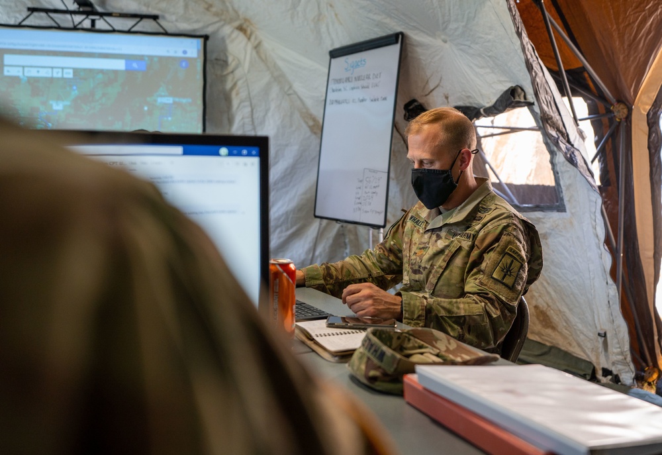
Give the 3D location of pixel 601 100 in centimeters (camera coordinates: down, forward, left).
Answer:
(-59, 249, -126)

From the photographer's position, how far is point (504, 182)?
10.1 feet

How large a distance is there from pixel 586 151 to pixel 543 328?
3.65 ft

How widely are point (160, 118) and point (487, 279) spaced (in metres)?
3.23

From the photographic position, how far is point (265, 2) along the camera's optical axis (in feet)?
12.3

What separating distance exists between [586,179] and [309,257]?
2.27 meters

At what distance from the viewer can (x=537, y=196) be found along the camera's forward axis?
2.88 metres

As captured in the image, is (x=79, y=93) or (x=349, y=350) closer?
(x=349, y=350)

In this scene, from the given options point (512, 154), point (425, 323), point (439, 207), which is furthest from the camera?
point (512, 154)

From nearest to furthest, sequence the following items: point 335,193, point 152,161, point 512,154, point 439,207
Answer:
point 152,161 → point 439,207 → point 512,154 → point 335,193

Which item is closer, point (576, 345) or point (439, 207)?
point (439, 207)

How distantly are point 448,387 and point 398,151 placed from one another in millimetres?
2994

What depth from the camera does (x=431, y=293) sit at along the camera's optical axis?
1.75 m

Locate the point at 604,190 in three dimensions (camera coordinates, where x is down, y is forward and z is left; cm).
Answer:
(-18, 256, -131)

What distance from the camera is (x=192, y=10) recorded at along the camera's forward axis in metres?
4.08

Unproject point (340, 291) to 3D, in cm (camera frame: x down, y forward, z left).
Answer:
(23, 192, -3)

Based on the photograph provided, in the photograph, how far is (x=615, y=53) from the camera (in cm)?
239

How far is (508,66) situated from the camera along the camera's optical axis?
8.40 ft

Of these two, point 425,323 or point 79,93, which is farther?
point 79,93

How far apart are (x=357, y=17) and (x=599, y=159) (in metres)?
1.73

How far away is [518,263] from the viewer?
5.10 feet

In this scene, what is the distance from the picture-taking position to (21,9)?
13.1 feet

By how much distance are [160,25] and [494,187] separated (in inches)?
109
